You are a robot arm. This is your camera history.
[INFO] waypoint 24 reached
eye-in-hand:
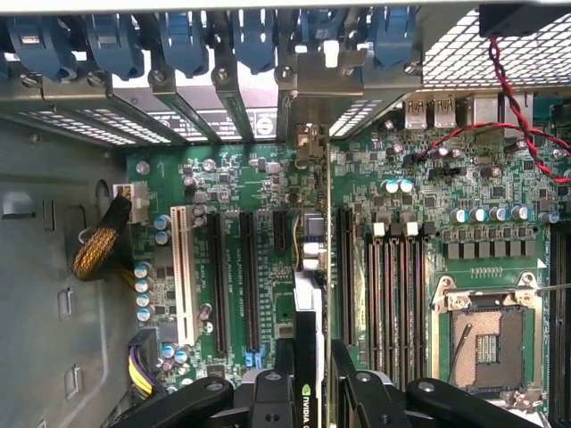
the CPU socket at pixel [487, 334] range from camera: 23.3 centimeters
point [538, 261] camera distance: 23.3 centimeters
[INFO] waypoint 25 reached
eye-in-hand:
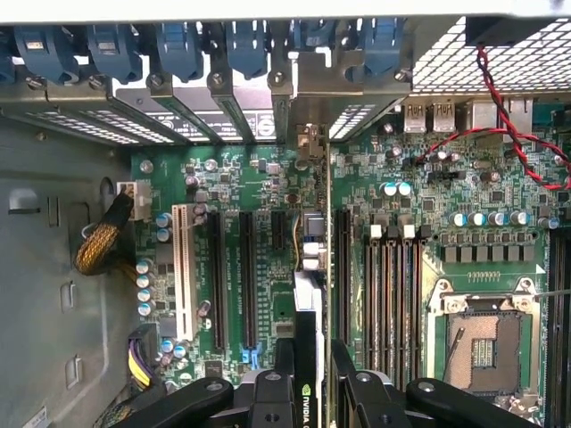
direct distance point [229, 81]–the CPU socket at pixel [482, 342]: 23.1 centimeters
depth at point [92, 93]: 11.6 centimeters
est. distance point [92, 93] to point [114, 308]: 14.4 centimeters
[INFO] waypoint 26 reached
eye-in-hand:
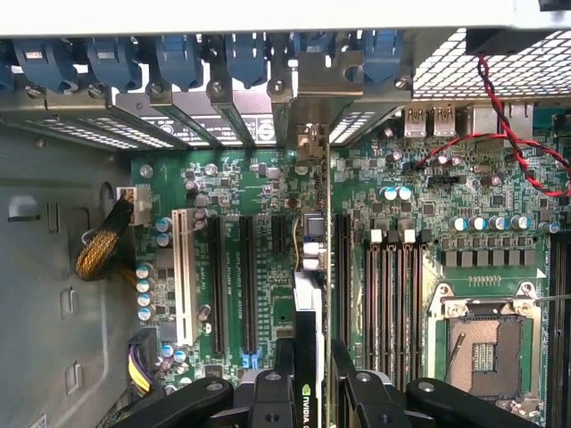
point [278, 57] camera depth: 11.4 centimeters
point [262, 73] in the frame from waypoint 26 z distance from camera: 10.8 centimeters
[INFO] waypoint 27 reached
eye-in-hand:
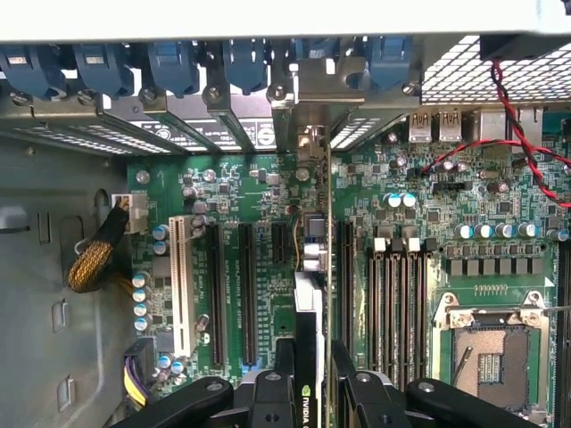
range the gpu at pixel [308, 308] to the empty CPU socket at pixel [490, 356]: 17.1 centimeters
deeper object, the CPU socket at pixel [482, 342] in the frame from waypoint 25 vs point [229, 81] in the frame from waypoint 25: the CPU socket at pixel [482, 342] in the frame from waypoint 25
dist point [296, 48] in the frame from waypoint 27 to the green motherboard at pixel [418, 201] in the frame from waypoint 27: 14.9 centimeters
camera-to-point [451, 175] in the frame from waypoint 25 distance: 22.3 centimeters
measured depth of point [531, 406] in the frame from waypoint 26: 23.5 centimeters
